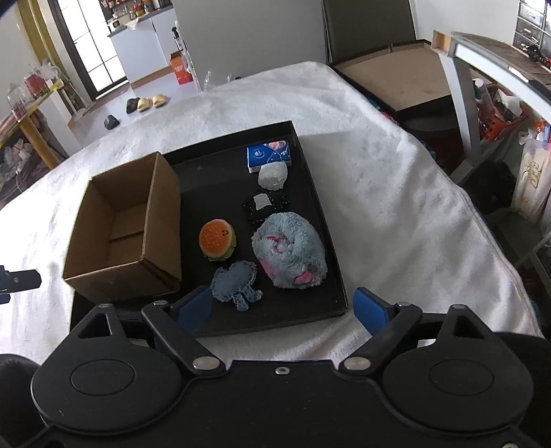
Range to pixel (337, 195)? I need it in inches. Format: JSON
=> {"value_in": 14.1}
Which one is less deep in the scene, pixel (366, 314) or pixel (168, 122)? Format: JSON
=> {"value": "pixel (366, 314)"}
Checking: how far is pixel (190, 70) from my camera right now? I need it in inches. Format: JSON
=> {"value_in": 63.9}
